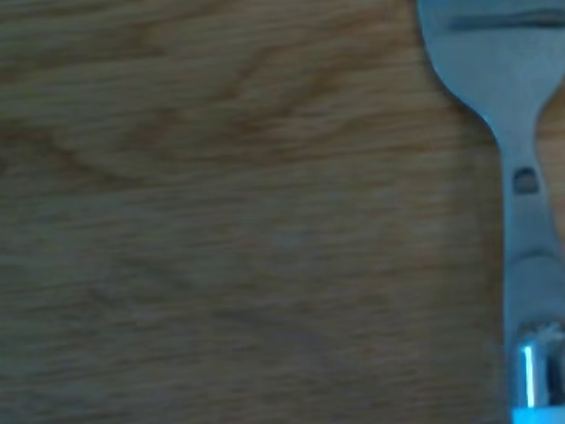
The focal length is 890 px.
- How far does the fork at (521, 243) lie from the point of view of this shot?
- Close to 15.4 cm.
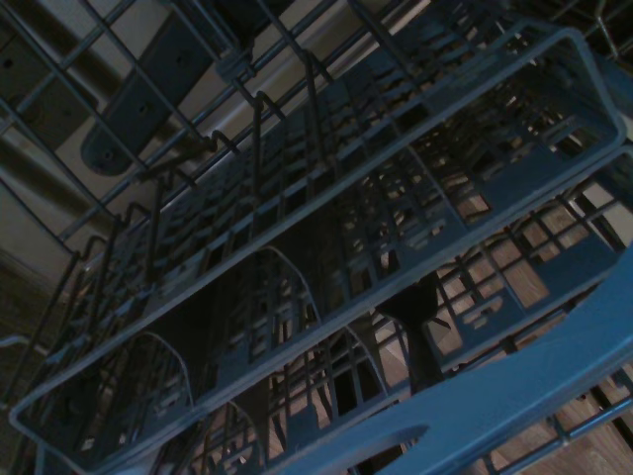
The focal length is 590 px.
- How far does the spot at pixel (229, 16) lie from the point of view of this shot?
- Close to 27.3 cm.
